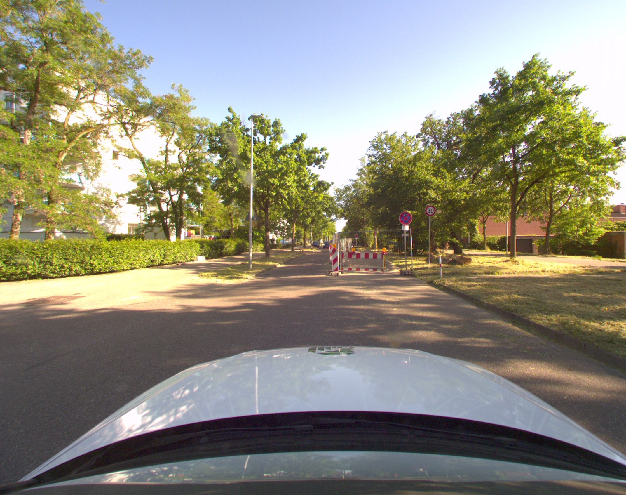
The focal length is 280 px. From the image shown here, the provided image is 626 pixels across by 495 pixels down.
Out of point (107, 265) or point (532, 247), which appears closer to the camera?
point (107, 265)

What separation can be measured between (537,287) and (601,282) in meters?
2.61

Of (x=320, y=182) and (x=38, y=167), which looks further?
(x=320, y=182)

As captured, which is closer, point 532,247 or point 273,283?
point 273,283

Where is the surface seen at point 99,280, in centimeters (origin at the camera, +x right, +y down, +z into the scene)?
(-858, 130, 1191)

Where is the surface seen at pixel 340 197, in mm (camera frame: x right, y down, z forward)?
(5022, -8782, 50263)

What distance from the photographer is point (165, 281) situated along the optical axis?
11864 mm

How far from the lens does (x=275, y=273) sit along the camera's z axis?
1485 centimetres

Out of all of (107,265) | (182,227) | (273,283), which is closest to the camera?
(273,283)

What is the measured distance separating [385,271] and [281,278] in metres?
5.46

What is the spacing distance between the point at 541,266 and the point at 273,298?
1303 centimetres

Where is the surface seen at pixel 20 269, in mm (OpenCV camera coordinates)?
(-11064, 797, 11362)

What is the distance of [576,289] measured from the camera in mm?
7139

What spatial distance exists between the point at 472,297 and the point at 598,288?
11.1 ft

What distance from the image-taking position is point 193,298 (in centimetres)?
870

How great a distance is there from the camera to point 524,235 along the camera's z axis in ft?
112

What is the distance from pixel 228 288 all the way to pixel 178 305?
2.55 meters

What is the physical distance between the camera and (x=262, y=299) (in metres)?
7.87

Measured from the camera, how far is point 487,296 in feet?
22.0

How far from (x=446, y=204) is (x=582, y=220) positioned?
13.1 metres

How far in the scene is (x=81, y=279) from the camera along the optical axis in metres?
12.2

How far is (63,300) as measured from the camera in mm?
8353

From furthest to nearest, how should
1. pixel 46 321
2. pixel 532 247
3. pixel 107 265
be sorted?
pixel 532 247, pixel 107 265, pixel 46 321
